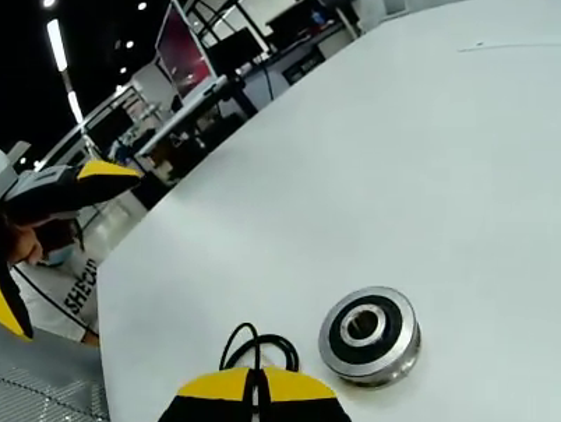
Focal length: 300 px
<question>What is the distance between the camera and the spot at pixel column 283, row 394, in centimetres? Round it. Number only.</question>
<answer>8</answer>
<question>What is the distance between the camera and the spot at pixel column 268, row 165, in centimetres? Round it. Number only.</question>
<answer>37</answer>
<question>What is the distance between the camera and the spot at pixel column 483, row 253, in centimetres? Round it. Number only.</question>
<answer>12</answer>
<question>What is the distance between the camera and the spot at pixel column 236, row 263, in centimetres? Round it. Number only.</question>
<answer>24</answer>
